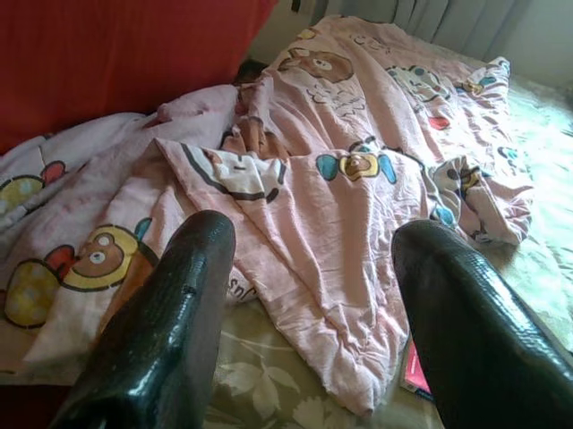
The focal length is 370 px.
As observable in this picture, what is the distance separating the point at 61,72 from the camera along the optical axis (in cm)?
40.7

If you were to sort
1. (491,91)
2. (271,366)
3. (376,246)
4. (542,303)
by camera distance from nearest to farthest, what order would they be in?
(271,366) < (376,246) < (542,303) < (491,91)

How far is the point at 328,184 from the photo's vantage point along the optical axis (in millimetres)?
522

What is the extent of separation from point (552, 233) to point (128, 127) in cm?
80.0

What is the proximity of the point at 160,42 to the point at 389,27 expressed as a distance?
0.978 meters

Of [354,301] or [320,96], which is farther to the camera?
[320,96]

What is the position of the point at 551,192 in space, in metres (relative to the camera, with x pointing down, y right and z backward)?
(-0.047, 0.607, -0.827)

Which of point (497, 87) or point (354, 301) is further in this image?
point (497, 87)

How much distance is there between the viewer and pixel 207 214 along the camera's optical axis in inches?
3.96

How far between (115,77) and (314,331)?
1.379 ft

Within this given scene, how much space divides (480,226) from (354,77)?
542mm

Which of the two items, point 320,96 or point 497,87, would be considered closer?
point 320,96

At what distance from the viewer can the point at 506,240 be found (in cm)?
58.1

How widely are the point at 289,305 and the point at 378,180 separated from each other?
227mm

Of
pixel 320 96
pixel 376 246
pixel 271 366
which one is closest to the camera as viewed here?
pixel 271 366

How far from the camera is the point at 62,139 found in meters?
0.466

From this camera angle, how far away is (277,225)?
1.556 ft

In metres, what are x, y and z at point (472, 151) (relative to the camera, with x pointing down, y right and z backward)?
(-0.142, 0.425, -0.830)

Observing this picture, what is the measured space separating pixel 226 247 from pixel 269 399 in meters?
0.360

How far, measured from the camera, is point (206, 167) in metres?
0.484

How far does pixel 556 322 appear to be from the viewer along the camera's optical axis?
0.537m

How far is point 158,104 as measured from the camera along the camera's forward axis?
24.49 inches

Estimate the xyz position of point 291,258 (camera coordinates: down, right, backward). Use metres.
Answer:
(0.056, 0.005, -0.449)
